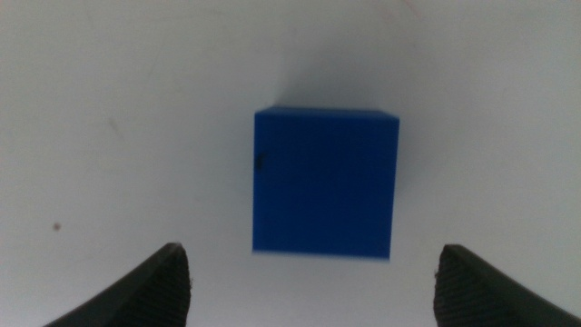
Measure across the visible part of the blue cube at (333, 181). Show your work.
Real size ≈ 4.9 cm
Endpoints: (254, 177), (394, 185)
Apparent size = √((394 − 254)² + (185 − 177)²) = 140 px
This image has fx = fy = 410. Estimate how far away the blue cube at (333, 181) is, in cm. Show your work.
Distance = focal length × real size / apparent size = 410 × 4.9 / 140 = 14.4 cm
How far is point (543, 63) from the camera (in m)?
0.177
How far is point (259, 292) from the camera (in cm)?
20.9
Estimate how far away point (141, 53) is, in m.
0.193
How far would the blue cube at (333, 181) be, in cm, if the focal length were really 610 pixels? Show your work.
Distance = focal length × real size / apparent size = 610 × 4.9 / 140 = 21.4 cm
